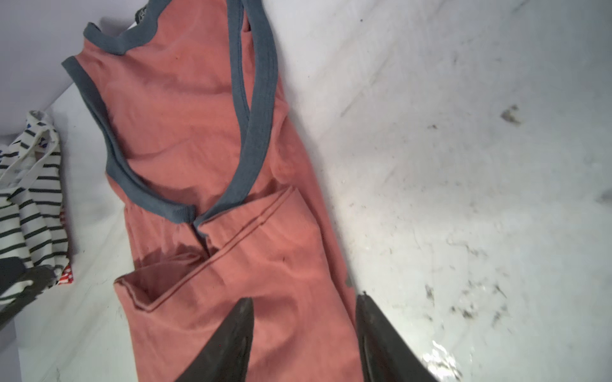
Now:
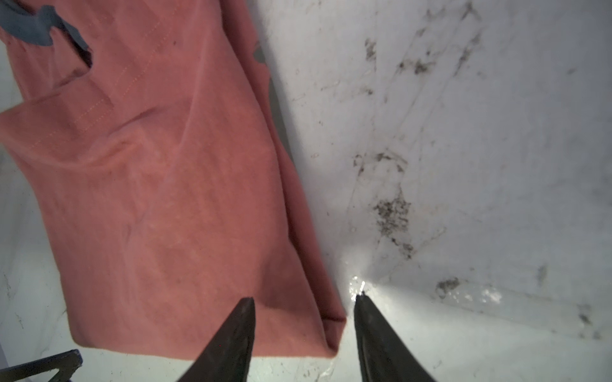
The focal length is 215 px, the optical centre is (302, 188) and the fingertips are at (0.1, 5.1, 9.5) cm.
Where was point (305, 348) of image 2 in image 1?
out of view
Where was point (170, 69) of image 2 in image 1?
[276, 271]
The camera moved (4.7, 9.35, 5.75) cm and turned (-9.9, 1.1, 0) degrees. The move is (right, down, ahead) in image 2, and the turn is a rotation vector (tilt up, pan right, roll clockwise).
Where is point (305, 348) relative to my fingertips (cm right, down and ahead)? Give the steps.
In image 1: out of view, so can't triangulate
Estimated depth ≈ 12.1 cm
Right of the camera ≈ 0.2 cm
Down from the camera ≈ 8.5 cm
From the fingertips = (right, down, depth) - fingertips = (0.2, 8.5, 12.1) - (0.1, 5.1, 9.5) = (0.1, 3.4, 2.6) cm
Would closing now pinch that exact spot? no
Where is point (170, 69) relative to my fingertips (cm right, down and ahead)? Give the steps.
In image 1: (276, 271)
Lens distortion: small, but non-square pixels can throw off triangulation
Estimated depth ≈ 12.4 cm
Right of the camera ≈ -7.6 cm
Down from the camera ≈ -6.4 cm
From the fingertips = (right, down, depth) - fingertips = (-7.6, -6.4, 12.4) - (0.1, 5.1, 9.5) = (-7.7, -11.5, 2.9) cm
Would closing now pinch that exact spot? no
